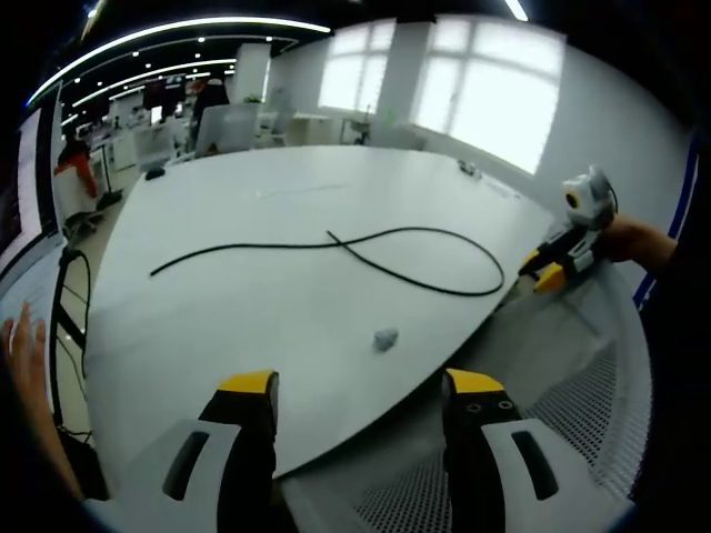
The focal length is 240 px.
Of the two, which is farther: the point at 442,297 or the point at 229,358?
the point at 442,297

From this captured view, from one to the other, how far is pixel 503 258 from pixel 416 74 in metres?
2.959

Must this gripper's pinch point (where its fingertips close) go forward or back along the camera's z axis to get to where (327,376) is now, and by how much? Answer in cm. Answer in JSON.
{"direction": "forward", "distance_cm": 14.3}

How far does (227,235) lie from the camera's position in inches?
16.91

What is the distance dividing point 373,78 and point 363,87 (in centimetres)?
21.8

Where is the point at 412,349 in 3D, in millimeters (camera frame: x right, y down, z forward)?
(76, 114, 310)

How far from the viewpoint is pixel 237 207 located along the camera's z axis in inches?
20.68

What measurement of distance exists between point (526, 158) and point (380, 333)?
2.478 meters

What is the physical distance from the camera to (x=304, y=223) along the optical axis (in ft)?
1.676

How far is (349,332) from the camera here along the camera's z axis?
1.034 ft

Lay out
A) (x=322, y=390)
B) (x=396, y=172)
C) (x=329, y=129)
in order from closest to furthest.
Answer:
(x=322, y=390) < (x=396, y=172) < (x=329, y=129)

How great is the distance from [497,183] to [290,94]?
4556 millimetres

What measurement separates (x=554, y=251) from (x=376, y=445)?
349 mm

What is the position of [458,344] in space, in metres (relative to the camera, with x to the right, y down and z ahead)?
(0.154, 0.118, 0.326)

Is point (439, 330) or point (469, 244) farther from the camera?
point (469, 244)

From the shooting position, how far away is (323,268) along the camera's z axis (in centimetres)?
40.8

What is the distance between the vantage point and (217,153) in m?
1.183

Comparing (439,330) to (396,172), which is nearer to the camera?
(439,330)

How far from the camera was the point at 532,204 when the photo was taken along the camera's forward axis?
1.340m

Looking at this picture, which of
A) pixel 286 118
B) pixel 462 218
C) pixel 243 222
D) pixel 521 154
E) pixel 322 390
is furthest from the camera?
pixel 286 118

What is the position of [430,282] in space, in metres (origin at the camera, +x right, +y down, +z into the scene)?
(0.137, 0.028, 0.432)

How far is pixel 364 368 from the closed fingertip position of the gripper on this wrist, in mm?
175

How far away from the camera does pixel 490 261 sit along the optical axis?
542 mm

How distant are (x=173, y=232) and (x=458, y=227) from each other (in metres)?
0.762

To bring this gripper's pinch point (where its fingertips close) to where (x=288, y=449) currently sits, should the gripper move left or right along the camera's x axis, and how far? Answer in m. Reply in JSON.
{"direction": "left", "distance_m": 0.076}

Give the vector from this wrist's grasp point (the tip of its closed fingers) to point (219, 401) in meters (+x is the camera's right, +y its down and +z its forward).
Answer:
(-0.059, -0.005, -0.045)

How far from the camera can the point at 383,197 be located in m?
0.715
